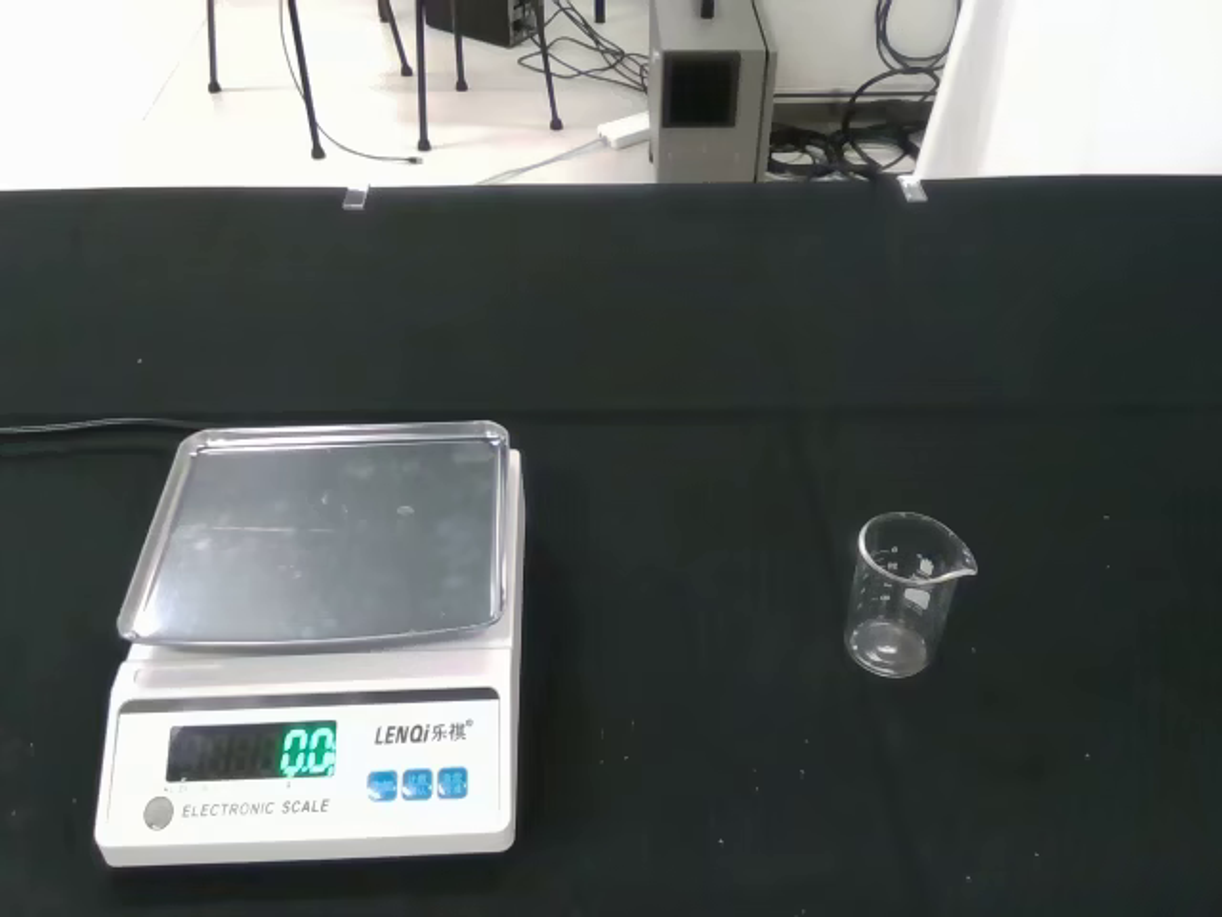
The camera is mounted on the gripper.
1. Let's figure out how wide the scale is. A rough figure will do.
The scale measures 19 cm across.
